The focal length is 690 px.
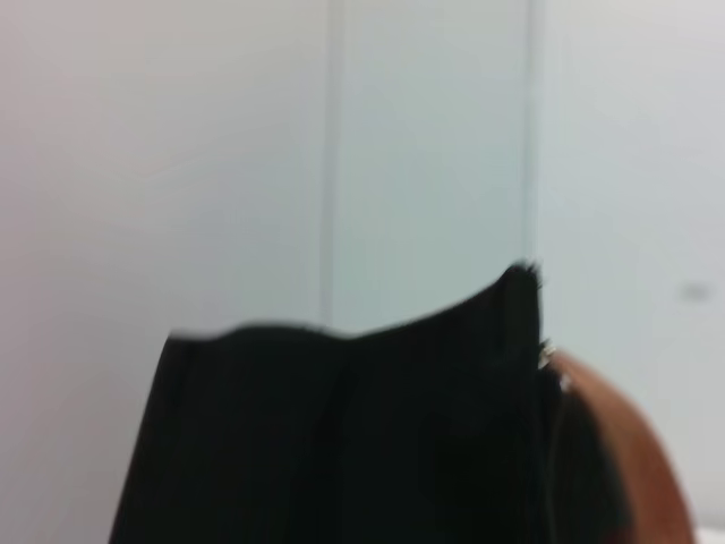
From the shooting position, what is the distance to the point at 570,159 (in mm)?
915

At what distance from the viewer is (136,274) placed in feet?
1.517

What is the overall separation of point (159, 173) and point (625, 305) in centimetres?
61.6

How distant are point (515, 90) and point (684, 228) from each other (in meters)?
0.277

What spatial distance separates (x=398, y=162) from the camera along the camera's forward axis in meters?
0.697

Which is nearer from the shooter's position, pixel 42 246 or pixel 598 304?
pixel 42 246

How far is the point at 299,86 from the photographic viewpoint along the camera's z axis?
0.580 meters

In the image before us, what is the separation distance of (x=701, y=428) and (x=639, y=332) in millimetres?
128

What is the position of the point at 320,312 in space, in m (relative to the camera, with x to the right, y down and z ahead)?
(-0.030, 0.032, 0.597)

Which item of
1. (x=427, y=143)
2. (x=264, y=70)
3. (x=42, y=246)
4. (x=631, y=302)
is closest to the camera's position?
(x=42, y=246)

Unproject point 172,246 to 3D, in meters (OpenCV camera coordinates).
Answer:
(-0.128, -0.020, 0.487)

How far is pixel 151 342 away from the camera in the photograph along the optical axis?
0.468 m

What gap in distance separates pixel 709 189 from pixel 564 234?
0.570ft

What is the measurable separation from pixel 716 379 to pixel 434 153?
0.417m

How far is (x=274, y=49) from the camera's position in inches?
21.88

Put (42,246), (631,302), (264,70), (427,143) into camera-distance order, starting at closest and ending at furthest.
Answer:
1. (42,246)
2. (264,70)
3. (427,143)
4. (631,302)

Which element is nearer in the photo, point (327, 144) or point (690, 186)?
point (327, 144)

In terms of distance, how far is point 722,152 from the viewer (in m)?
0.820

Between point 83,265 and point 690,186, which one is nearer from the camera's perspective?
point 83,265

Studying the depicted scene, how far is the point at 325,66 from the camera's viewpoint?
607 millimetres

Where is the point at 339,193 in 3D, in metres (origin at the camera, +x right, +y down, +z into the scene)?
(-0.014, -0.074, 0.621)

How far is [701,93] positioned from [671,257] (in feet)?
0.660

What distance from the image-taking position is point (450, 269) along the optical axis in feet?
2.544
